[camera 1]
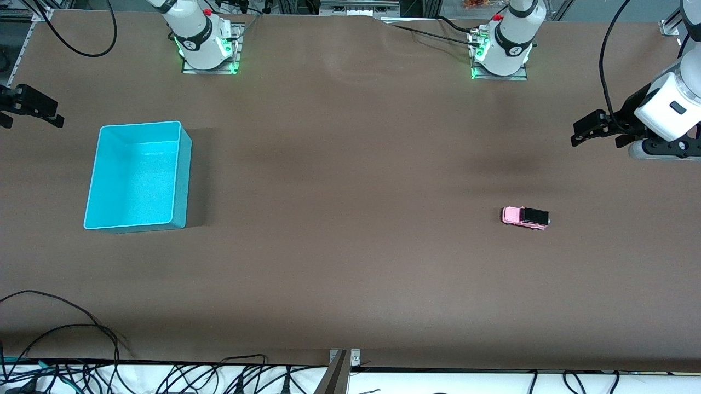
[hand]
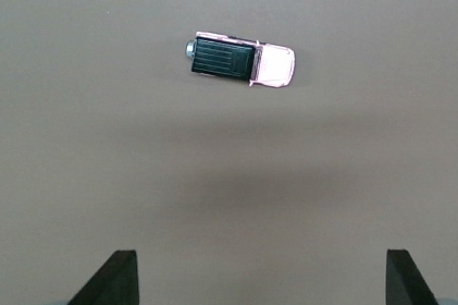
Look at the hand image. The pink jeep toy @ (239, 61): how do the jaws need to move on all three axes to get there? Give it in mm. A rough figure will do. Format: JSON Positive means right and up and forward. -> {"right_mm": -48, "up_mm": 76, "forward_mm": 332}
